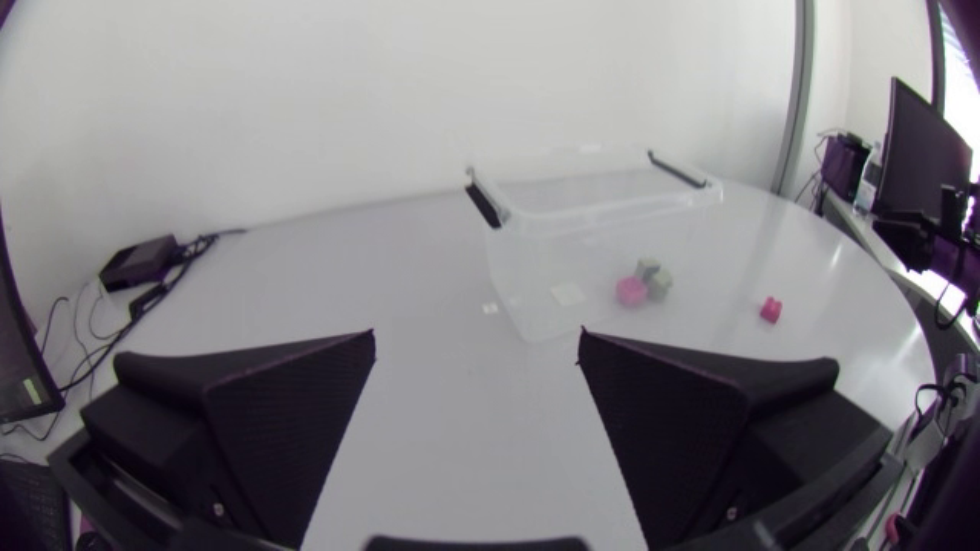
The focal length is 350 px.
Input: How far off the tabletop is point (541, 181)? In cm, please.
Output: 13.5 centimeters
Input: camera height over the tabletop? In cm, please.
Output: 31.1 centimeters
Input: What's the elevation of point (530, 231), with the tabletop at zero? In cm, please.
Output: 16.8 centimeters
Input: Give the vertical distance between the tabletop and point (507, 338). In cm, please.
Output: 0.0 centimeters
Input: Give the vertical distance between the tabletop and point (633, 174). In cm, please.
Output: 13.3 centimeters
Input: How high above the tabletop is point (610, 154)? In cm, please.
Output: 16.2 centimeters
